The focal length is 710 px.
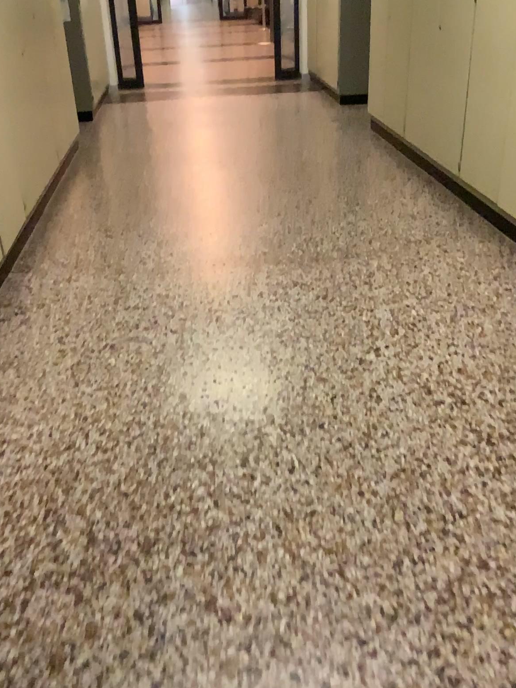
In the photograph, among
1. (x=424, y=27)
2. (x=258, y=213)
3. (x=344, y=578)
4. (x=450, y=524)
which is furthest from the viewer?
(x=424, y=27)

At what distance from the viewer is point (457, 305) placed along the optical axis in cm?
315

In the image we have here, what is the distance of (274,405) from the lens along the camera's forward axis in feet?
8.15

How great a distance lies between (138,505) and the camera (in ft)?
6.67

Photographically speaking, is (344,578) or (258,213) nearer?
(344,578)

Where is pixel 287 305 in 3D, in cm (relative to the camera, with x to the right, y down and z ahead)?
(14, -17, 322)

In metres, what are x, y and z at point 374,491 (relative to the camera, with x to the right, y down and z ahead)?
(0.34, 0.43, 2.06)

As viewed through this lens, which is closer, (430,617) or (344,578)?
(430,617)

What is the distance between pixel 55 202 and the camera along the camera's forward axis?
15.7 ft

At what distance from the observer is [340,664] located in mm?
1550

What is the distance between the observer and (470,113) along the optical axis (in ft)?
13.4

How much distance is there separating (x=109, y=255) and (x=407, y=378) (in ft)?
6.44

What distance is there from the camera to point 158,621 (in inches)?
65.6

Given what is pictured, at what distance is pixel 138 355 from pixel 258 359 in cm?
49

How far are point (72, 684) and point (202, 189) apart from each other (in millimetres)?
3823

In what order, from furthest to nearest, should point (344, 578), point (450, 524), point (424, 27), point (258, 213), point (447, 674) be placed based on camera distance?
point (424, 27)
point (258, 213)
point (450, 524)
point (344, 578)
point (447, 674)

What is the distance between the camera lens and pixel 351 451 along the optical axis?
2.24 meters

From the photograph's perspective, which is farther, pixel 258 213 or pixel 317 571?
pixel 258 213

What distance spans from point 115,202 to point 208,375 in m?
2.42

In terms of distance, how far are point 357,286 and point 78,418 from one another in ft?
5.05

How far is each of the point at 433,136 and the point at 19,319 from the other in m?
2.97

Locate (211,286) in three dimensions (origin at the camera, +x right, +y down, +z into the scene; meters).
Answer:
(-0.23, -0.28, 3.45)

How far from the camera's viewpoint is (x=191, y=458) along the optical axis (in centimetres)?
222
